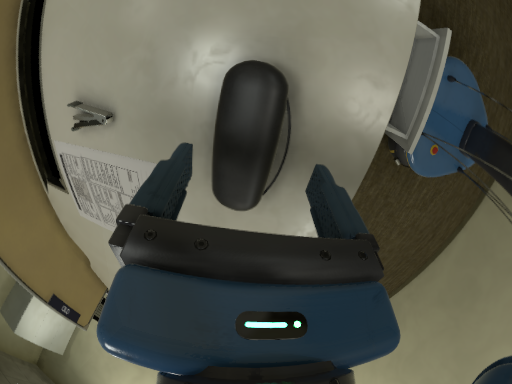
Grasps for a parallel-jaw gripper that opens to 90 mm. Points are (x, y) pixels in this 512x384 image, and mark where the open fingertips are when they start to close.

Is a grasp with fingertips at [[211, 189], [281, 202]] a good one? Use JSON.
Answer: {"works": false, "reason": "off_balance"}

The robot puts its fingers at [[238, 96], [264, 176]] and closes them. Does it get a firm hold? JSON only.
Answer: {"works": false, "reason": "too_narrow"}

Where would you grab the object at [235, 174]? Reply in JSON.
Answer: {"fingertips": [[210, 131], [296, 149]]}

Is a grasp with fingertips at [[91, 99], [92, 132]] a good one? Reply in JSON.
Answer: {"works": true}

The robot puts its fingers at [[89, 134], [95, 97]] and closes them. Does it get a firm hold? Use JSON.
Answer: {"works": true}

